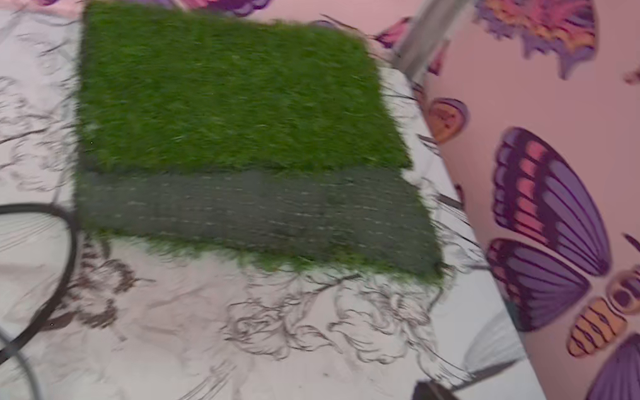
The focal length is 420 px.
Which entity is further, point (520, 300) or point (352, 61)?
point (352, 61)

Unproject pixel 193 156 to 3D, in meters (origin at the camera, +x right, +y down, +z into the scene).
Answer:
(-0.111, -0.035, 0.357)

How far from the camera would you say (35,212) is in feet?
0.965

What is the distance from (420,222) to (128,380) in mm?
287

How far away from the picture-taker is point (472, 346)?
40.7 centimetres

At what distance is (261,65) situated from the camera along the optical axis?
0.454m

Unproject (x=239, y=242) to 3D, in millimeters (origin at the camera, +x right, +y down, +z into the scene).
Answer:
(-67, 33, 347)

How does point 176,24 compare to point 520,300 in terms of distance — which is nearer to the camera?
point 176,24

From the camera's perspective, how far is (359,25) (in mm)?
571

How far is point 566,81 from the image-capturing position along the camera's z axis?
44.0cm

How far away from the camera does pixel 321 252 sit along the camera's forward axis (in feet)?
1.238

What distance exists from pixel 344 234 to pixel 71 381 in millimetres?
242

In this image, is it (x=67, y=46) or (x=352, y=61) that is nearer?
(x=67, y=46)

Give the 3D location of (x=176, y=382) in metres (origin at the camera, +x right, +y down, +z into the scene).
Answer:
(-0.099, 0.117, 0.285)

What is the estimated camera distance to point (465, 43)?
0.551 m

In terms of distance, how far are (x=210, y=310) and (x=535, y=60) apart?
1.232 feet

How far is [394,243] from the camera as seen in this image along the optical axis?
41.1 cm

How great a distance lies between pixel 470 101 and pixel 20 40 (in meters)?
0.503

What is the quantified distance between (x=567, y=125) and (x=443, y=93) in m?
0.167

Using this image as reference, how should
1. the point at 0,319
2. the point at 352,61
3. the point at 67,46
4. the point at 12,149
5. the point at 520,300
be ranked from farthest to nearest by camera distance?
the point at 352,61
the point at 520,300
the point at 67,46
the point at 12,149
the point at 0,319

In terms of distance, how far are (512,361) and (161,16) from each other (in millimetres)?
445

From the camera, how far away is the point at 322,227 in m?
0.388

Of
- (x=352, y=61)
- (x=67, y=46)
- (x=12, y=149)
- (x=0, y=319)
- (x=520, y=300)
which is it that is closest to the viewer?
(x=0, y=319)
